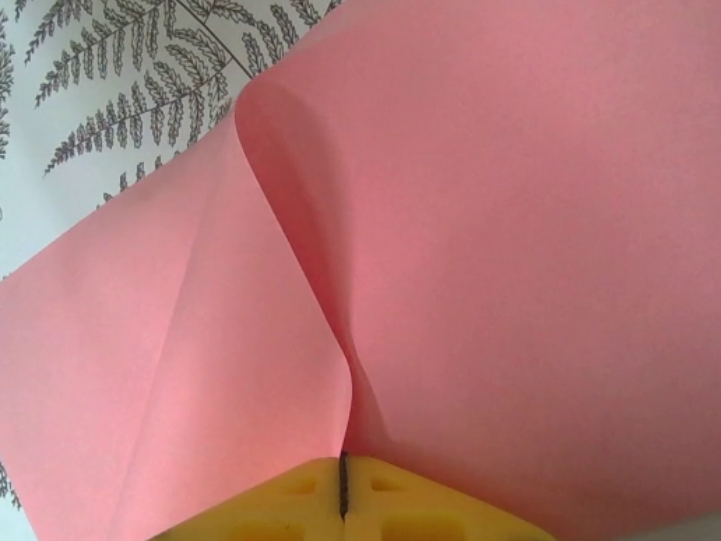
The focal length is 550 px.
How far is the sheet at pixel (516,221) from me, looking through this camera? No need to be exact.
Answer: 0.09 meters
Tell me the distance from the viewpoint to the surface at (697,536). No need to be exact.
Answer: 0.08 meters
Tell me whether the surface at (404,157) is closer to the camera than the surface at (88,0). Yes or no?
Answer: yes
What's the depth of the surface at (398,287) in this frame? No need to be exact.
Answer: 0.09 meters
